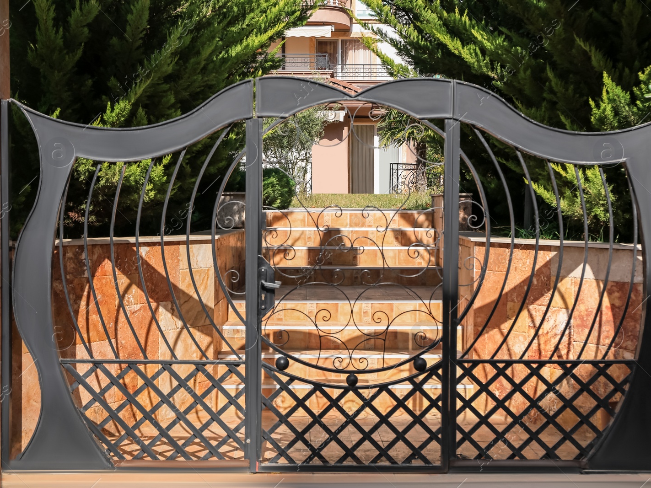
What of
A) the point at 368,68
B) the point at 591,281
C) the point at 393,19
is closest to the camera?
the point at 591,281

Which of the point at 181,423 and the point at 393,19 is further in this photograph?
the point at 393,19

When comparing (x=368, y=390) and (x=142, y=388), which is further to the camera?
(x=368, y=390)

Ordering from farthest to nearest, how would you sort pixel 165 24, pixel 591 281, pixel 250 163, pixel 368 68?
pixel 368 68 → pixel 165 24 → pixel 591 281 → pixel 250 163

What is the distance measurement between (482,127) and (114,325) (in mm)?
3109

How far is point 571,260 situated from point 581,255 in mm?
99

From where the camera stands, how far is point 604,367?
3754 millimetres

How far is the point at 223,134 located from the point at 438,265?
470cm

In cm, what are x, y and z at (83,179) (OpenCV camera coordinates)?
(-204, -55, 502)

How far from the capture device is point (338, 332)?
5085mm

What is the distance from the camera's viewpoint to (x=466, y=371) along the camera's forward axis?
143 inches

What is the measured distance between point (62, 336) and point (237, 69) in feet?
12.3

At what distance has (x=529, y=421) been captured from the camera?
5.12 metres

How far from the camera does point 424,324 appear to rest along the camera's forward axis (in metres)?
5.76

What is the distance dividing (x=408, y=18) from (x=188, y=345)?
4.81 metres

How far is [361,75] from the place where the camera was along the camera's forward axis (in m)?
20.1

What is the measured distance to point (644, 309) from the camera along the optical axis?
3599 mm

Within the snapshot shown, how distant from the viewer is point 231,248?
663 centimetres

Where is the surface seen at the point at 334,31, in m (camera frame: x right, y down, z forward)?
(0.30, -7.41, 20.64)

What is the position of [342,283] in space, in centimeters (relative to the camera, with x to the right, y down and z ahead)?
(22, 50, 751)

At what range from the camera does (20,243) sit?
11.6ft

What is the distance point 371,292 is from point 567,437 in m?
3.28

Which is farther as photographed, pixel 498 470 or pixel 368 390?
pixel 368 390
